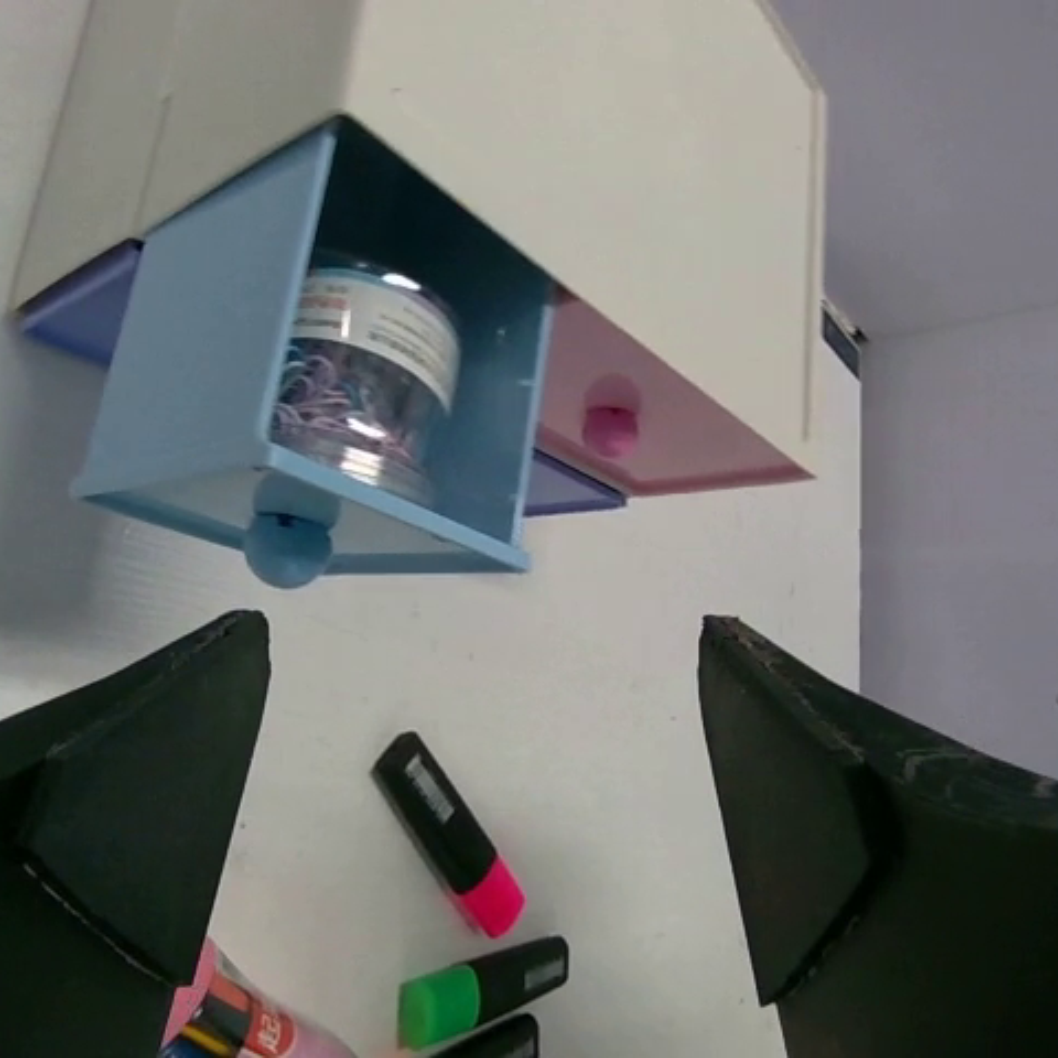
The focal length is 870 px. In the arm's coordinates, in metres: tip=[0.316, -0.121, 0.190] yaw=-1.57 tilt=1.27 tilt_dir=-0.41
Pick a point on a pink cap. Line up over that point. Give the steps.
Pink cap: at (494, 902)
Going straight down, the gripper lands at: (26, 658)
Error right in the image ≈ 0.201 m
Error up in the image ≈ -0.099 m
Image right, in the arm's axes = (cos(yaw), sin(yaw)) = (cos(-1.57), sin(-1.57)) = (0.001, -1.000)
Image up, in the arm's axes = (-sin(yaw), cos(yaw)) = (1.000, 0.001)
Move = error right × image right + error up × image up = 0.201 × (0.001, -1.000) + (-0.099) × (1.000, 0.001) = (-0.099, -0.201) m
Target = tip + move = (0.316, -0.121) + (-0.099, -0.201) = (0.217, -0.322) m
Length of the move = √((-0.099)² + (-0.201)²) = 0.224 m
Lined up before the move (within 0.02 m)? 0.224 ≥ 0.02, so no
